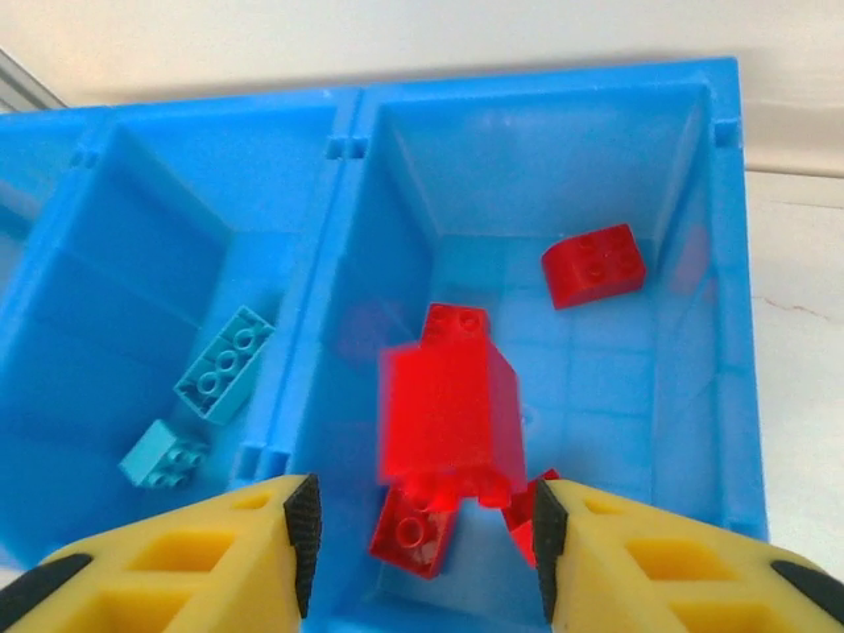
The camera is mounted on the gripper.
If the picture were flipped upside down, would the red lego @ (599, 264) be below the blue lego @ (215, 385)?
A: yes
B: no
A
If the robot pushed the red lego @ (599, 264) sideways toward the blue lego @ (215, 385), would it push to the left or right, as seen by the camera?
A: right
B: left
B
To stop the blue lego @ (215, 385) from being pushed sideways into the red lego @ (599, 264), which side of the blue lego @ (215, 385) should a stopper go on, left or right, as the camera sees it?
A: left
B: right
B
